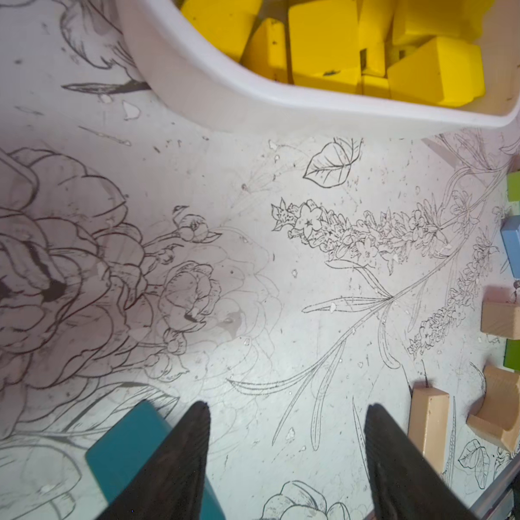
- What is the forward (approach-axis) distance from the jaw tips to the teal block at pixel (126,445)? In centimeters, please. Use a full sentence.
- Ignoring sideways offset, the teal block at pixel (126,445) is ahead of the fingertips along the gripper's axis by 1.3 cm.
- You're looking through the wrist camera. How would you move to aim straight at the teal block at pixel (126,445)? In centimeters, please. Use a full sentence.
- The alignment correction needed for the teal block at pixel (126,445) in the gripper's own frame is 6.8 cm to the left and 3.4 cm down.
